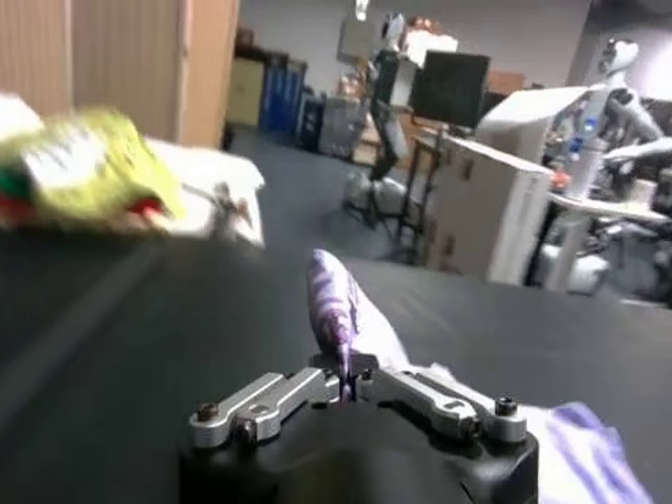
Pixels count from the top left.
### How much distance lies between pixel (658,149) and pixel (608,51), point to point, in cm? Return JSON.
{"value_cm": 68}

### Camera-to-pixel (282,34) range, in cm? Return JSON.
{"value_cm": 762}

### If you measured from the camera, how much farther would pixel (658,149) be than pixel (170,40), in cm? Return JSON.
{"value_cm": 62}

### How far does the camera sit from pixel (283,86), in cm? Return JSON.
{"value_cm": 761}

